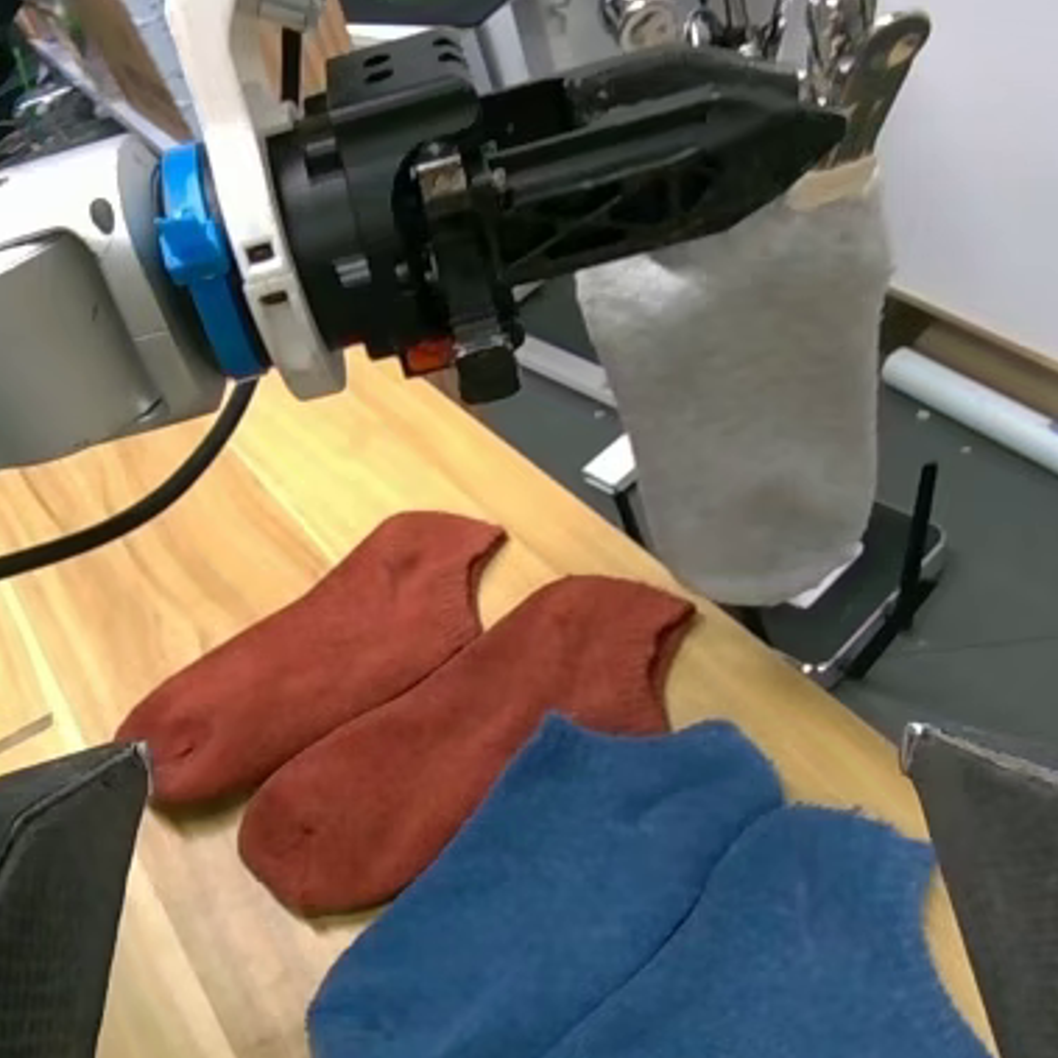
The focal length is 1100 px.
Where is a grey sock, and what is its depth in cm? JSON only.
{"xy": [749, 381], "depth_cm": 31.9}
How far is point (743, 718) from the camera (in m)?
0.385
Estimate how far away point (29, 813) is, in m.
0.078
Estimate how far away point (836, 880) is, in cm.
32.6
